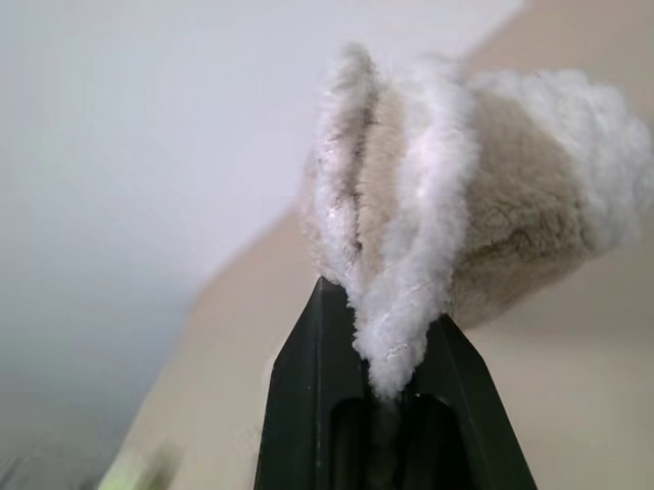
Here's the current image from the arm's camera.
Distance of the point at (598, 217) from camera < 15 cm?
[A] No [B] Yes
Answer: [B] Yes
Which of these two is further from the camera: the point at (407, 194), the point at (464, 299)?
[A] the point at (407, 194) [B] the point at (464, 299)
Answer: [B] the point at (464, 299)
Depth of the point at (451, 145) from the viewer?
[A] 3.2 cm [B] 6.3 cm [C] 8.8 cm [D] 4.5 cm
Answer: [B] 6.3 cm
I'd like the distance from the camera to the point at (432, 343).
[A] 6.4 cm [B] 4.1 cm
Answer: [A] 6.4 cm
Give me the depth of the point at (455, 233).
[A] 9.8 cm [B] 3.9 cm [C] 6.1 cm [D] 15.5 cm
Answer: [C] 6.1 cm
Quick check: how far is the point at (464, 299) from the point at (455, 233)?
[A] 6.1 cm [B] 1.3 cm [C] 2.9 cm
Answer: [C] 2.9 cm
